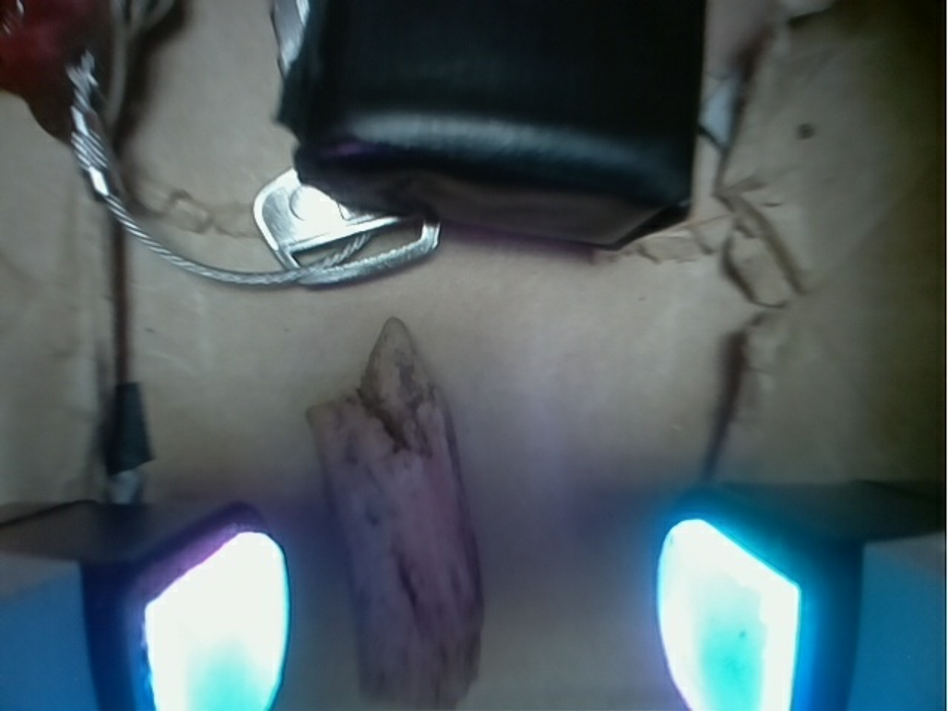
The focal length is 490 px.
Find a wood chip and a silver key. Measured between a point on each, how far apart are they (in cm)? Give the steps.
Wood chip: at (397, 519), depth ~ 7.6 cm
Silver key: at (334, 237), depth ~ 7.9 cm
Difference in the image plane ~ 4.6 cm
Depth difference = 7.9 - 7.6 = 0.3 cm
Straight-line distance = sqrt(difference in the image plane**2 + depth difference**2) = sqrt(4.6**2 + 0.3**2) = 4.6 cm
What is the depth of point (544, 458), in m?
0.09
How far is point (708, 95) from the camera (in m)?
0.08
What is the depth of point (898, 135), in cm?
8.1
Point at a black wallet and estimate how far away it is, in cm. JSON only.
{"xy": [496, 104], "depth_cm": 5.3}
